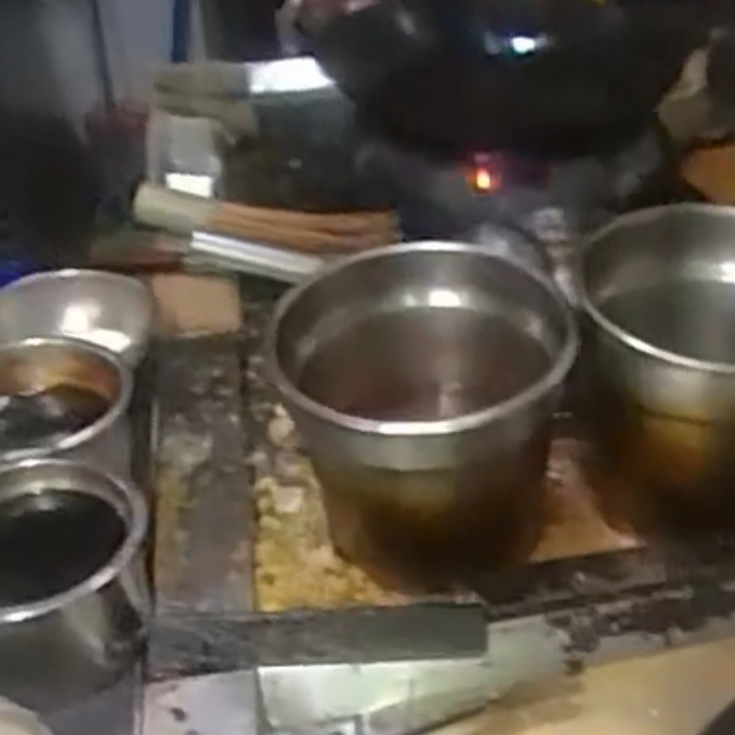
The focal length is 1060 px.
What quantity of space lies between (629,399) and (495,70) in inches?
36.94

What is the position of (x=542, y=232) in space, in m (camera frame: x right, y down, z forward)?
(0.202, -0.155, 1.206)

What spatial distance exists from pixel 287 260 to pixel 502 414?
43.3cm

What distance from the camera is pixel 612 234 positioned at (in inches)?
35.64

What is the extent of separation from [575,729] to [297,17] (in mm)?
1229

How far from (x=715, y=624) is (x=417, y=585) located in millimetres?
246

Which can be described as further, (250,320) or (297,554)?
(250,320)

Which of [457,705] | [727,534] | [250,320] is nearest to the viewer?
[457,705]

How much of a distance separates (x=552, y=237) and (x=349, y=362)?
38.2 cm

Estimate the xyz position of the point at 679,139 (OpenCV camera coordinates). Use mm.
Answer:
(410, -301, 1366)

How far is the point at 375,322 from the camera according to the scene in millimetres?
933

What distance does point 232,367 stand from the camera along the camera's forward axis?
1151 millimetres

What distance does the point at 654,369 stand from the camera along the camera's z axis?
2.513 feet

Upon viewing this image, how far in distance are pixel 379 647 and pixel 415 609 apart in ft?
0.14

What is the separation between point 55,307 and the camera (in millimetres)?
1156

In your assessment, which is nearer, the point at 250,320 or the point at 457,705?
the point at 457,705

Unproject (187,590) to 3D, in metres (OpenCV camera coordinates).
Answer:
(-0.144, 0.182, 0.876)

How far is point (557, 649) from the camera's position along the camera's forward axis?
0.80m

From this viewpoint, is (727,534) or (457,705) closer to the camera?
(457,705)

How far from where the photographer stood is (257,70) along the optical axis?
1843 mm

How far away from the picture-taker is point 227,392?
106.9 centimetres

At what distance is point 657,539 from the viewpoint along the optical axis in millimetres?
866

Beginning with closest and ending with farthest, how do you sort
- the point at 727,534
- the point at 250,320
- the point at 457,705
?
1. the point at 457,705
2. the point at 727,534
3. the point at 250,320
